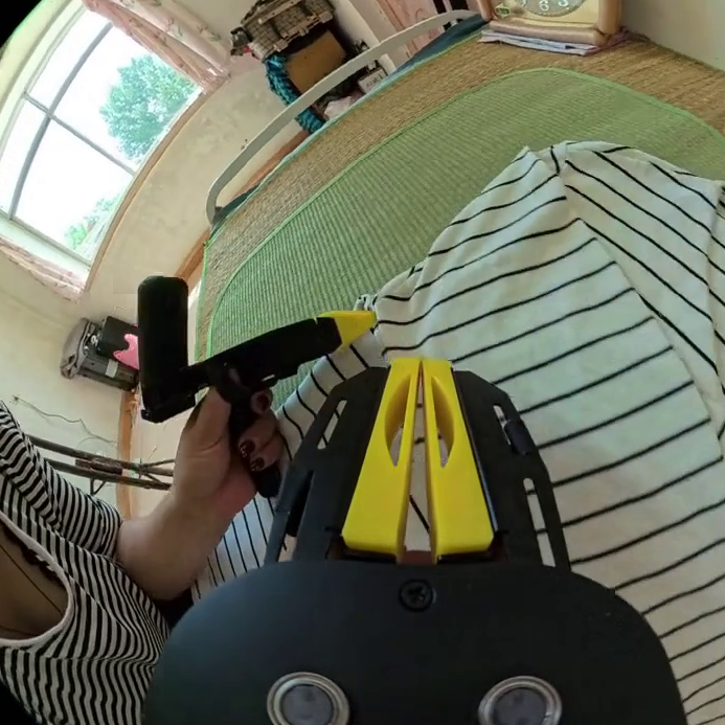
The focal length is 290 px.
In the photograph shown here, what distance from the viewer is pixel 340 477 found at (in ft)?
0.240

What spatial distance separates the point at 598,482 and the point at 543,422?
49mm

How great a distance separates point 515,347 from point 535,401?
0.038 m

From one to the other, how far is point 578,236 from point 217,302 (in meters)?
0.536

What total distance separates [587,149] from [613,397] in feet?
0.704

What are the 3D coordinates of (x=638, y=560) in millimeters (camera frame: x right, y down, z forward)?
(145, 110, 87)

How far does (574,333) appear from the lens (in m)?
0.152

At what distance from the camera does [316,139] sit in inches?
21.84

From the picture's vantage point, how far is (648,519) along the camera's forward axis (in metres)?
0.093

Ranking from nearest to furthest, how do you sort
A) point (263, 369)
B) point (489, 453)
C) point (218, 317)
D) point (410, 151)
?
1. point (489, 453)
2. point (263, 369)
3. point (410, 151)
4. point (218, 317)

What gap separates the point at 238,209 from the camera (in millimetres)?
642

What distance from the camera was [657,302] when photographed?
4.75 inches

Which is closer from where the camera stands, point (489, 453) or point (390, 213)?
point (489, 453)

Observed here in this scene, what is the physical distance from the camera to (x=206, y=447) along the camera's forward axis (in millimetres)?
180

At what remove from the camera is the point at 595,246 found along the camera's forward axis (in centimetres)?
15.6

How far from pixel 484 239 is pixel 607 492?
0.662ft

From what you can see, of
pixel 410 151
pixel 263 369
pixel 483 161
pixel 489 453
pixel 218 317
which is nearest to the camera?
pixel 489 453

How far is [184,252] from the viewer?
2.611 meters

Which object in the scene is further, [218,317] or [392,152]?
[218,317]

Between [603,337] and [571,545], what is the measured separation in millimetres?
127

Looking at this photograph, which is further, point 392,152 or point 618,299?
point 392,152

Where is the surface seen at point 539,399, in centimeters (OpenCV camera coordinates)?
(10.6, 2.2, 15.4)

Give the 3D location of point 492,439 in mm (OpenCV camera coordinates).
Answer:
(37, 22, 77)
